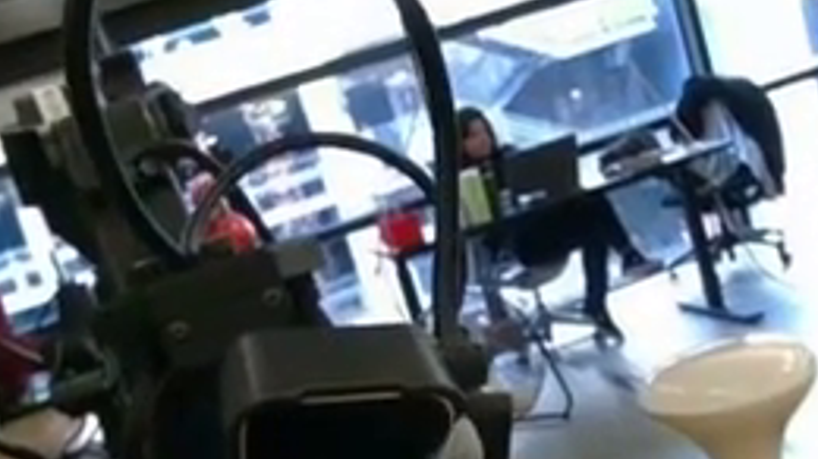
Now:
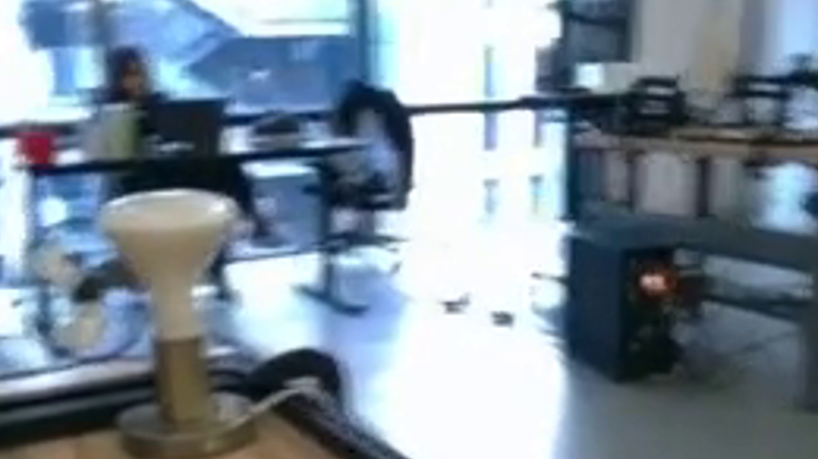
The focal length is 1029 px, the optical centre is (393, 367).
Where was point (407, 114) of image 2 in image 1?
[764, 97]
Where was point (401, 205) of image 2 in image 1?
[775, 194]
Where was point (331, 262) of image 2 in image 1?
[711, 271]
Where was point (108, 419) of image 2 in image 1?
out of view
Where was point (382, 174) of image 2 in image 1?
[746, 166]
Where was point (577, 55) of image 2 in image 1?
out of view
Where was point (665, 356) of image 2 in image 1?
out of view
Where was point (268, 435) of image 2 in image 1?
out of view
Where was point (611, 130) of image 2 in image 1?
out of view
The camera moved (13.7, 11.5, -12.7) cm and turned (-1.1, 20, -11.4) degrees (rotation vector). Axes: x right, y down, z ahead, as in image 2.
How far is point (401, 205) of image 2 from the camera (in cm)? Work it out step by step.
Same point in image 1: (775, 194)
Lens distortion: small
Without the rotation = (775, 194) rotated by (1.1, -20, 11.4) degrees = (429, 225)
Disparity in x = 429 - 401 = 28 px
Pixels from centre = 429 - 393 = 36 px
Depth = (focal length * move right - pixels from centre * move ahead) / disparity = (1029 * 13.7 - 36 * (-12.7)) / 28 = (14097.3 - (-457.2)) / 28 = 14554.5 / 28 = 519.8 cm
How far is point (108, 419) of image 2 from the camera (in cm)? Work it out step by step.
Same point in image 1: out of view, so can't triangulate
Estimated depth ~ 78.9 cm
